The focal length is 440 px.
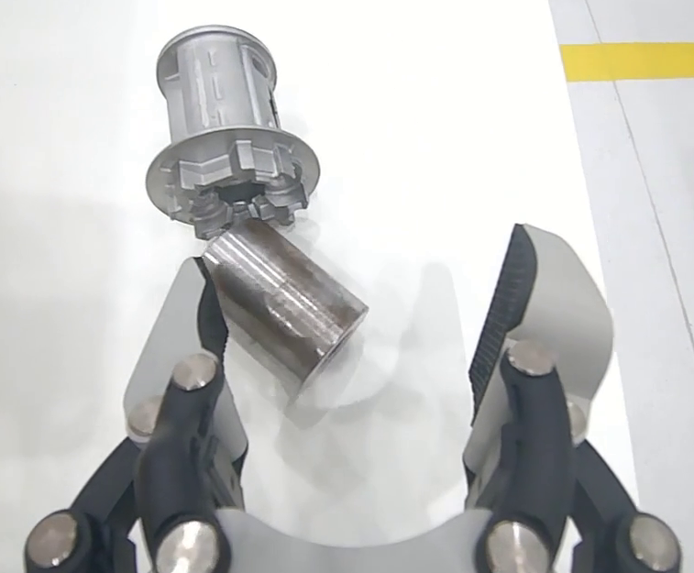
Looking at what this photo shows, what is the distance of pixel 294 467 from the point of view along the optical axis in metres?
0.169

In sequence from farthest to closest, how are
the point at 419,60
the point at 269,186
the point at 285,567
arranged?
the point at 419,60
the point at 269,186
the point at 285,567

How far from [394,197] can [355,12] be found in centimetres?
10.1

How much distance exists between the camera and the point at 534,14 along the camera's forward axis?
0.203 m

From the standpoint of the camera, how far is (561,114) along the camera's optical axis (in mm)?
192

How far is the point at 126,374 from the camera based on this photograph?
17.6 cm

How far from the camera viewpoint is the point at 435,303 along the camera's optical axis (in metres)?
0.178

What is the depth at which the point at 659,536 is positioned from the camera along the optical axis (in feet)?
0.234

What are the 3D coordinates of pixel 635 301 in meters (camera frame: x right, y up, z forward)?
(0.529, -0.037, 0.783)

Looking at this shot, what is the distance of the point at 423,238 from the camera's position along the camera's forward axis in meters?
0.183

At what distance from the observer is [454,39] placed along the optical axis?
0.200 metres

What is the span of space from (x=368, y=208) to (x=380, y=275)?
29mm

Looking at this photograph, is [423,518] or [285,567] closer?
[285,567]

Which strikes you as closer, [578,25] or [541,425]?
[541,425]

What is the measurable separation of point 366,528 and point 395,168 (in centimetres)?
13.8

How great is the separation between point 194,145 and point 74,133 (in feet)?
0.320

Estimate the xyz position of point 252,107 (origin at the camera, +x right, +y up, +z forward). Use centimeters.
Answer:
(-3.3, 5.9, 14.6)

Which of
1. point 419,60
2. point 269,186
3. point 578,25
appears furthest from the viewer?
point 578,25

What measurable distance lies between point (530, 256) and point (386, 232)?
0.090m

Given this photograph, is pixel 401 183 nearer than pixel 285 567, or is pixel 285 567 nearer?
pixel 285 567

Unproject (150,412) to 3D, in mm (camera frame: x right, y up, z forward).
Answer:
(-37, -24, 87)

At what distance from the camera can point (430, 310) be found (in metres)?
0.178

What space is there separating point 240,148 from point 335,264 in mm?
64
